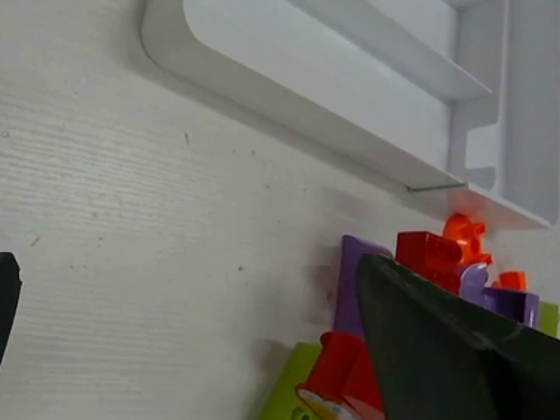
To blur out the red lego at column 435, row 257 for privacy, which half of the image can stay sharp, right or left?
left
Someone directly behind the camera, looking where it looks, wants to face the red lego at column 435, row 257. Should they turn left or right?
right
